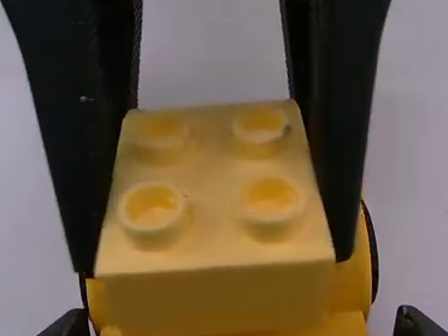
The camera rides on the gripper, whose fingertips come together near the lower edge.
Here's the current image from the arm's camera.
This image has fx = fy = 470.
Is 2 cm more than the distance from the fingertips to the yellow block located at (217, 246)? no
